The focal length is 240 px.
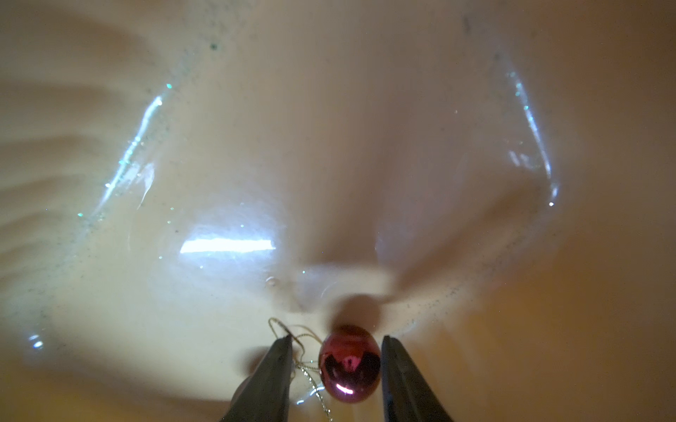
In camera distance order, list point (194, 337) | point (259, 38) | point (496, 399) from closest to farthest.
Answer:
point (259, 38) → point (496, 399) → point (194, 337)

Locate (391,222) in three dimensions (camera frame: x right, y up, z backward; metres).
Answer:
(0.022, -0.002, -0.091)

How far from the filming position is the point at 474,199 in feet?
0.292

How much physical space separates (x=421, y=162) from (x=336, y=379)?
87 mm

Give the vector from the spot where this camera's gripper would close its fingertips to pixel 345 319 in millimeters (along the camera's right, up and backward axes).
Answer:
(4, 6, -16)

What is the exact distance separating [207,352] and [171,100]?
10.5 centimetres

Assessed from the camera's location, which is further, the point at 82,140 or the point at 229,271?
the point at 229,271

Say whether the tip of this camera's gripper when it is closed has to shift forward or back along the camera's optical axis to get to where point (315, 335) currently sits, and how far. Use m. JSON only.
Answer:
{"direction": "forward", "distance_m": 0.019}

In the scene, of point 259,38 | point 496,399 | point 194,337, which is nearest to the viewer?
point 259,38

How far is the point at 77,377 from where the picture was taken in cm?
11.2

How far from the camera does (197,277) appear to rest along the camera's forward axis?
3.80 inches

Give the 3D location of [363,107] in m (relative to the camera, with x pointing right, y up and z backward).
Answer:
(0.009, 0.031, -0.073)

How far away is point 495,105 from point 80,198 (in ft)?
0.445

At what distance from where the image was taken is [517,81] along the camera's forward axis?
7.1 cm

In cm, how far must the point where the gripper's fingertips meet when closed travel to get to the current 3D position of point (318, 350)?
2.7

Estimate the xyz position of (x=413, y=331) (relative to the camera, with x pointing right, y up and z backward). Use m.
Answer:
(0.039, -0.052, -0.116)

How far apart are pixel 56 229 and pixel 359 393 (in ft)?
0.409

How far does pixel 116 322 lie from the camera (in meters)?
0.104

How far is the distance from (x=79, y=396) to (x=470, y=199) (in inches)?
7.60

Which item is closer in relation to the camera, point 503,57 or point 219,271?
point 503,57

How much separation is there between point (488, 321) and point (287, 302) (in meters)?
0.088

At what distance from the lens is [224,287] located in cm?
9.9

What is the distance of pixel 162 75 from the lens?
0.063m

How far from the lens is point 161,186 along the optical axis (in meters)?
0.078

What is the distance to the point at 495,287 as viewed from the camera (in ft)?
0.343

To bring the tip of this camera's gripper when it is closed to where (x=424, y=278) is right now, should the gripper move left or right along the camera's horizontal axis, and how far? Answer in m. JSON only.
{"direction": "right", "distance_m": 0.038}
